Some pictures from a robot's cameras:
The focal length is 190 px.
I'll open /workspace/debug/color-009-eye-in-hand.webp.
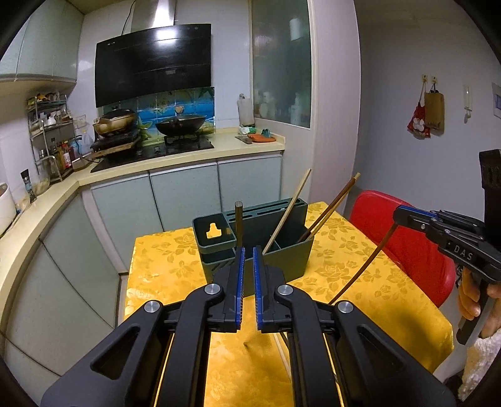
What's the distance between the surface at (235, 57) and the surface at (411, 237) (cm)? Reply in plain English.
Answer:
Straight-line distance, the surface at (235, 57) to the surface at (411, 237): 164.0 centimeters.
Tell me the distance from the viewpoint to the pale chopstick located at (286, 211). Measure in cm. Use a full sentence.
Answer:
Measured from the camera, the pale chopstick located at (286, 211) is 33.6 centimeters away.
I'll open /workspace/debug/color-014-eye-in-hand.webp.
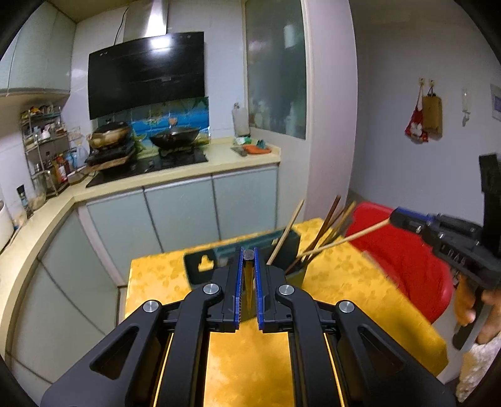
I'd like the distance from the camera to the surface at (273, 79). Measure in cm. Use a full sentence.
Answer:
The surface at (273, 79) lies at roughly 93.9 centimeters from the camera.
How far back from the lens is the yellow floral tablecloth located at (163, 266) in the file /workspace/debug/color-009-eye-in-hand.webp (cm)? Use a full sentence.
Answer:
The camera sees the yellow floral tablecloth located at (163, 266) in the file /workspace/debug/color-009-eye-in-hand.webp at a depth of 42.5 centimeters.
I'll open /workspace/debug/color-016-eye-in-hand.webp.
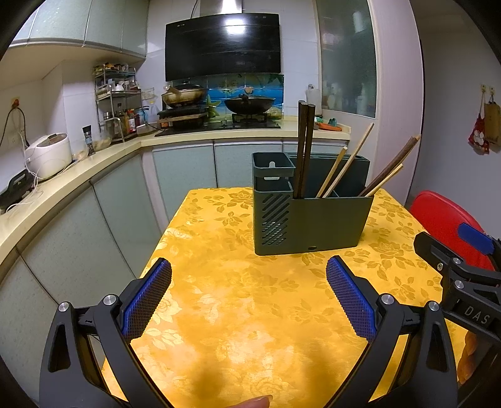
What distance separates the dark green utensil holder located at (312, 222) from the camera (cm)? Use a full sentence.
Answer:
The dark green utensil holder located at (312, 222) has a depth from the camera of 30.2 centimeters.
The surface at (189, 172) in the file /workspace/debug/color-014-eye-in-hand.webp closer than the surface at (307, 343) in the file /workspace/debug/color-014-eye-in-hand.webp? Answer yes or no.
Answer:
No.
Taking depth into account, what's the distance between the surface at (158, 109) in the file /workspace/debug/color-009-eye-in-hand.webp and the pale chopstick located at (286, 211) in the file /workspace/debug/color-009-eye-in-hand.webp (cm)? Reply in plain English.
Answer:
Straight-line distance, the surface at (158, 109) in the file /workspace/debug/color-009-eye-in-hand.webp to the pale chopstick located at (286, 211) in the file /workspace/debug/color-009-eye-in-hand.webp: 132.7 centimeters.
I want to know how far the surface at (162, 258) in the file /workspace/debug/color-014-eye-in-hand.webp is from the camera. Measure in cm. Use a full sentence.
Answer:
The surface at (162, 258) in the file /workspace/debug/color-014-eye-in-hand.webp is at a depth of 51.5 centimeters.
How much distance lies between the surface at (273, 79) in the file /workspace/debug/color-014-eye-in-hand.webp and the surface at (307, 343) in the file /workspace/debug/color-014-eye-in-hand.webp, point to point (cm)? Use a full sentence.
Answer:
In the real scene, the surface at (273, 79) in the file /workspace/debug/color-014-eye-in-hand.webp and the surface at (307, 343) in the file /workspace/debug/color-014-eye-in-hand.webp are separated by 118.7 centimeters, point to point.
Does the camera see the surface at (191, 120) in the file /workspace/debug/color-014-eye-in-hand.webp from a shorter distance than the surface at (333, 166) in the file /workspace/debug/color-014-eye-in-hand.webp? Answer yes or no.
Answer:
No.
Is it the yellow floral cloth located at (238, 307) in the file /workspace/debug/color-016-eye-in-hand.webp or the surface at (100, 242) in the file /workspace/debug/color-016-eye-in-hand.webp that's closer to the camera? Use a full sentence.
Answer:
Out of the yellow floral cloth located at (238, 307) in the file /workspace/debug/color-016-eye-in-hand.webp and the surface at (100, 242) in the file /workspace/debug/color-016-eye-in-hand.webp, closest to the camera is the yellow floral cloth located at (238, 307) in the file /workspace/debug/color-016-eye-in-hand.webp.
